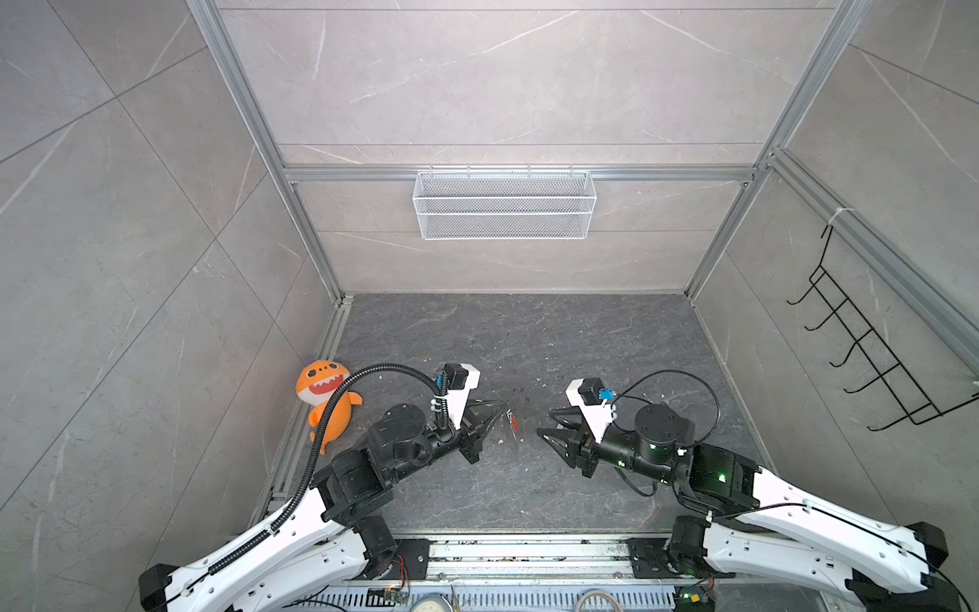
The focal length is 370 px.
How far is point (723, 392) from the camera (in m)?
1.00
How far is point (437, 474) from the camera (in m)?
0.86
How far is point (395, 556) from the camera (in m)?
0.75
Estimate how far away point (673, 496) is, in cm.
83.4
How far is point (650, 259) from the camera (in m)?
1.17
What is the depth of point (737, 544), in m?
0.60
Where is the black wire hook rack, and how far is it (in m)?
(853, 325), 0.722 m
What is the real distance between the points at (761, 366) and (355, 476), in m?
1.01
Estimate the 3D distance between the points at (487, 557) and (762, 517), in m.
0.52
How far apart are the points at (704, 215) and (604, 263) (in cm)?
29.8
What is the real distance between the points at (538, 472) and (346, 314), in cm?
76.2
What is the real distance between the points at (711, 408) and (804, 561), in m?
0.47
